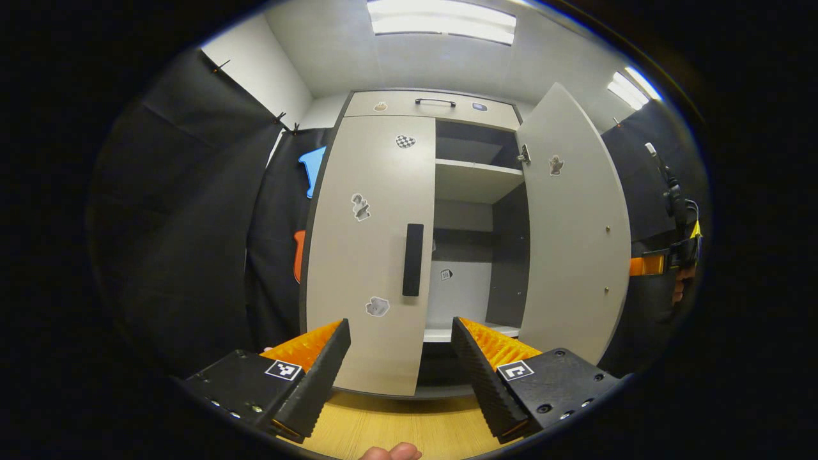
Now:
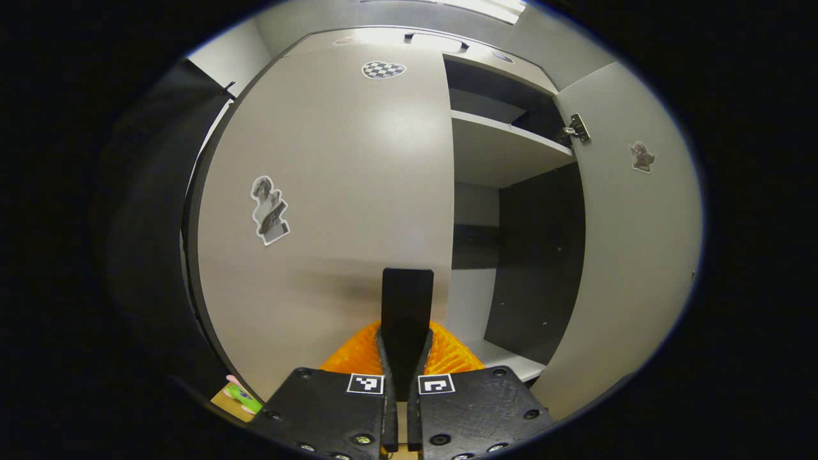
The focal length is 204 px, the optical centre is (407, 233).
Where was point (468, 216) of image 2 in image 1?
[474, 225]
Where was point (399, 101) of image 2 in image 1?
[414, 161]
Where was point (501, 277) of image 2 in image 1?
[494, 268]
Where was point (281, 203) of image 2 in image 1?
[365, 205]
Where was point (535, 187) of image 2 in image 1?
[509, 200]
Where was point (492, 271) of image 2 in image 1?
[488, 264]
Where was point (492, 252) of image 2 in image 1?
[488, 250]
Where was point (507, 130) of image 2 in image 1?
[472, 167]
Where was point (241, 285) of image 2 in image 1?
[340, 240]
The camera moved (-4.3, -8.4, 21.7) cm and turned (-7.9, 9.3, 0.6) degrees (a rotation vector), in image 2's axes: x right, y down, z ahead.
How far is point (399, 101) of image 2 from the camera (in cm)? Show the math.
In image 1: (414, 161)
Lens distortion: too large to triangulate
Depth ≈ 15.5 cm
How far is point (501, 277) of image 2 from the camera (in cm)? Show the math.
In image 1: (494, 268)
Lens distortion: too large to triangulate
Depth ≈ 43.7 cm
